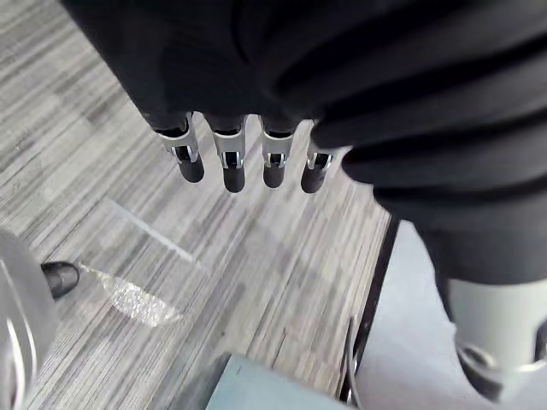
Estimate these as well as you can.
- How far does the surface at <20, 120> sit from the surface at <156, 337>?
- 48.2 cm
- Along the viewing direction, how far away is the surface at <402, 278>?
- 106.5 cm
- How far does the surface at <20, 120> lie from the point of view of this shot?
- 45.3 cm
- Which sits further from the lens, the surface at <214, 324> or the surface at <109, 248>?
- the surface at <214, 324>
- Check whether the distance from the camera to the surface at <156, 337> is below 37 cm.
- no
- Determine whether the surface at <374, 346> is positioned at a distance of less than 200 cm from the camera.
- yes
- What is the distance between the camera and the surface at <127, 271>?
- 52.8 cm
